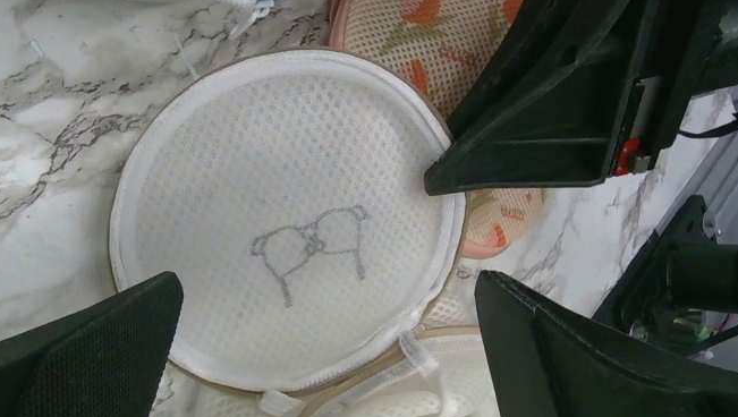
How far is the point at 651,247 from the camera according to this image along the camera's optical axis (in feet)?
1.564

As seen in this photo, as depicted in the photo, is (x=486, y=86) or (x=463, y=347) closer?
(x=486, y=86)

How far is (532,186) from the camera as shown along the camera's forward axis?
0.232m

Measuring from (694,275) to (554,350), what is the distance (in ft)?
1.439

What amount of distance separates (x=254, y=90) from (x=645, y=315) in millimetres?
422

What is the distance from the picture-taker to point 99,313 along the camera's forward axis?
0.334ft

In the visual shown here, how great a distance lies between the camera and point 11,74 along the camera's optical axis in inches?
7.40

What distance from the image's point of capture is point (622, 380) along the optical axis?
7.2 cm

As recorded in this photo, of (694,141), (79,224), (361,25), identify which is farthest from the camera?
(694,141)

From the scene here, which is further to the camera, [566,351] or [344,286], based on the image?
[344,286]

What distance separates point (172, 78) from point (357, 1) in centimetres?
9.9

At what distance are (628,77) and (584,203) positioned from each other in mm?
241

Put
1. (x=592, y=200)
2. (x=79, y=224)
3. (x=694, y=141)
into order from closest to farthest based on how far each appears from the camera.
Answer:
(x=79, y=224) < (x=592, y=200) < (x=694, y=141)

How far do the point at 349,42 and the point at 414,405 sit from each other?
172 mm

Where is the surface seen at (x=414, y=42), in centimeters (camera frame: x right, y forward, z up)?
(2.3, 25.3, 8.5)

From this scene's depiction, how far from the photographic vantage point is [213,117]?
7.65 inches

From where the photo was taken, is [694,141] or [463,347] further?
[694,141]

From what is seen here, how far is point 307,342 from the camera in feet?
0.744

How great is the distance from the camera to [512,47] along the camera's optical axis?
0.721 ft

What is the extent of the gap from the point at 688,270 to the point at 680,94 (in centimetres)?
32.2

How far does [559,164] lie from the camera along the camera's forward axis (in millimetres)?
230

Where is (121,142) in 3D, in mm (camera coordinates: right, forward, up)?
(-108, 211, 29)

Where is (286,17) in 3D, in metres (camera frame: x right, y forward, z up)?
(-0.044, 0.260, 0.101)
